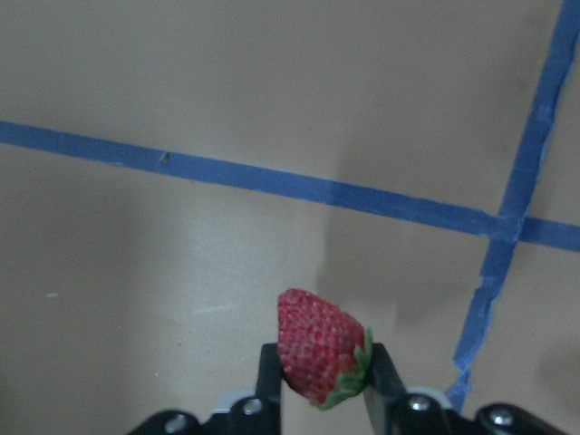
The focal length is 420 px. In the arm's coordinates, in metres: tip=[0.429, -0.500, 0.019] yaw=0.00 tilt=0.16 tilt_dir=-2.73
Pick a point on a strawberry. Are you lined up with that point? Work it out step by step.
Strawberry: pixel (324, 348)
Going straight down, the gripper lands at: (323, 370)
Gap right in the image ≈ 0.003 m
Gap up in the image ≈ 0.024 m
Image right, in the arm's axes = (cos(yaw), sin(yaw)) = (cos(0.00), sin(0.00)) = (1.000, 0.000)
Image up, in the arm's axes = (-sin(yaw), cos(yaw)) = (0.000, 1.000)
Move = gap right × image right + gap up × image up = 0.003 × (1.000, 0.000) + 0.024 × (0.000, 1.000) = (0.003, 0.024) m
Goal = tip + move = (0.429, -0.500) + (0.003, 0.024) = (0.432, -0.476) m
Distance to move = √(0.003² + 0.024²) = 0.024 m
Lined up (within 0.02 m)? 0.024 ≥ 0.02, so no
